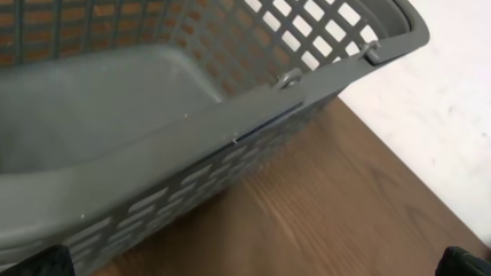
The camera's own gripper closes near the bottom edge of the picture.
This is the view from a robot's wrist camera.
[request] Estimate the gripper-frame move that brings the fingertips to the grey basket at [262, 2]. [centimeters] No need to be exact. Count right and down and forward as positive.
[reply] [1, -2, 39]
